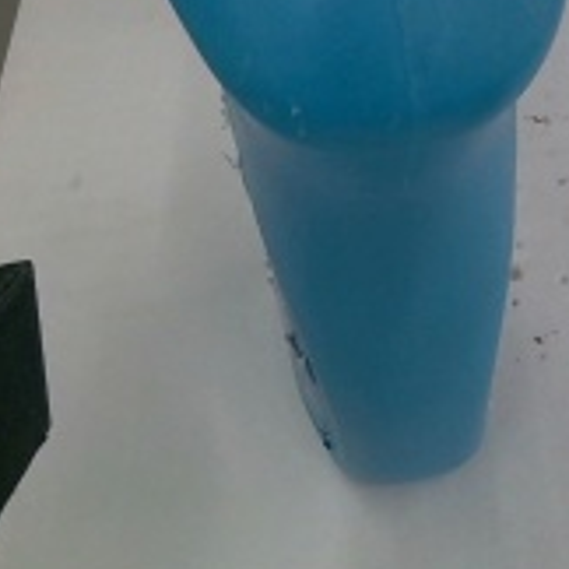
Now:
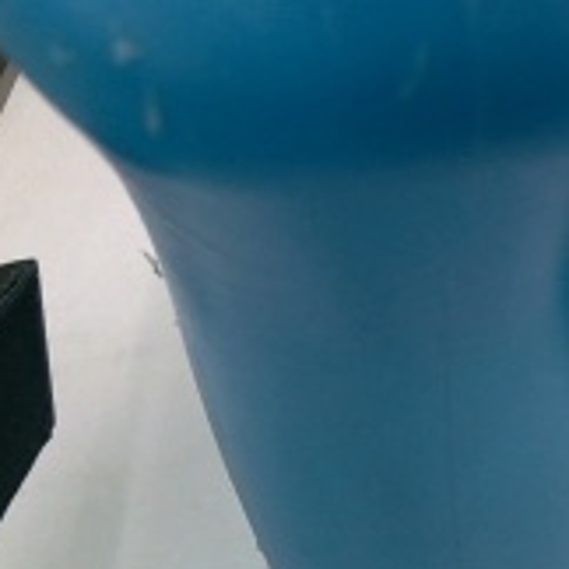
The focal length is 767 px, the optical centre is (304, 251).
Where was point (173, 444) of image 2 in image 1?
[202, 283]
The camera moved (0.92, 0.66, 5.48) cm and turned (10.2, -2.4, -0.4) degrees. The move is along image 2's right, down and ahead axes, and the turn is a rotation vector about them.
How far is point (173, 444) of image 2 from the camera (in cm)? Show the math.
Same point in image 1: (202, 283)
Lens distortion: small
With the camera's turn undone = (202, 283) rotated by (-10.2, 2.4, 0.4) degrees = (232, 421)
Disparity in x = 232 - 173 = 59 px
Pixels from centre = 232 - 304 = -72 px
Depth = (focal length × move right - pixels from centre × move ahead) / disparity = (767 × 0.92 - (-72) × 5.48) / 59 = (705.64 - (-394.56)) / 59 = 1100.2 / 59 = 18.6 cm
